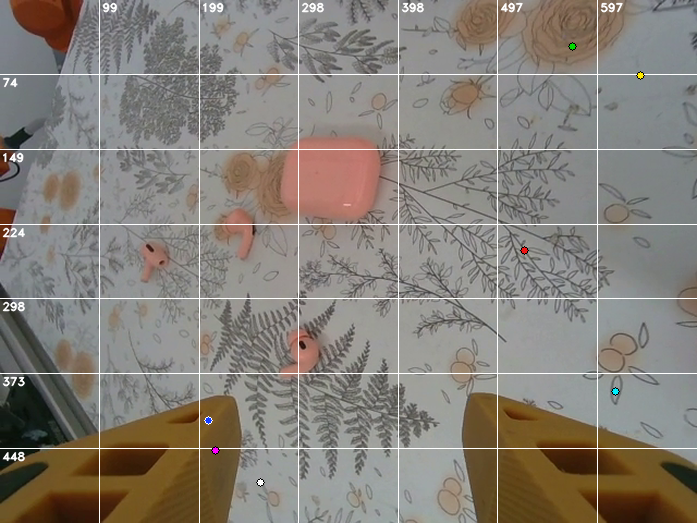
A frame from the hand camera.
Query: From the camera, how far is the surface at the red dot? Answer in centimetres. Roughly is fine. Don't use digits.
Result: nineteen centimetres
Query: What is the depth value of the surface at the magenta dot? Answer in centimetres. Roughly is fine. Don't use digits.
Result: eight centimetres
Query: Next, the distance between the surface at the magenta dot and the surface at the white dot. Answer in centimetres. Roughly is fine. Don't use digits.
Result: twenty-one centimetres
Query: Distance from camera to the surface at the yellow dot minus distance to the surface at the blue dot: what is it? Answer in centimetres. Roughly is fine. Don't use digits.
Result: nine centimetres
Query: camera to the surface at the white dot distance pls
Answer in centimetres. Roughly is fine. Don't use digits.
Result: twenty-six centimetres
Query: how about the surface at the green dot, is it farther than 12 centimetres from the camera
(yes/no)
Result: yes
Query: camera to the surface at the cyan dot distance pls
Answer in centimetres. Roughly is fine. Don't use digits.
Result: seventeen centimetres
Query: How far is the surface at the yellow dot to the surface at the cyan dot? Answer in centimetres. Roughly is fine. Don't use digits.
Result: thirteen centimetres
